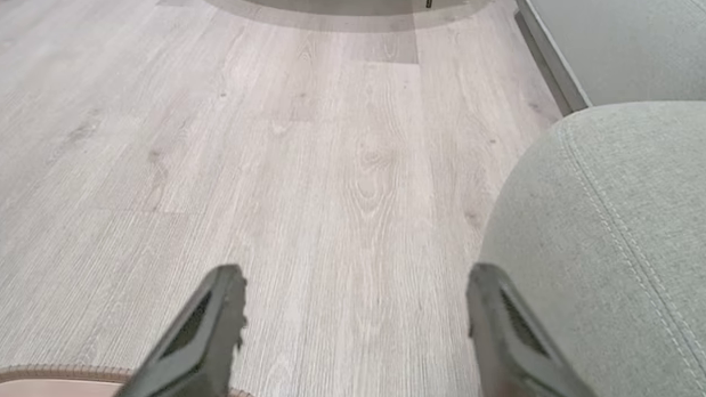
Pixel x=45, y=362 or pixel x=194, y=248: which one is farther away from the camera?
=> Pixel x=194, y=248.
Need depth of pixel x=324, y=61 from the camera.
=> Approx. 134.5 centimeters.
Check the photo: how much farther is pixel x=297, y=191 than pixel x=383, y=272?
=> Approx. 14.5 centimeters.
What is the distance between the camera and pixel x=400, y=103?
=> Approx. 118.3 centimeters.
What depth would a depth sensor at the camera report for pixel x=337, y=330?
=> Approx. 71.1 centimeters.
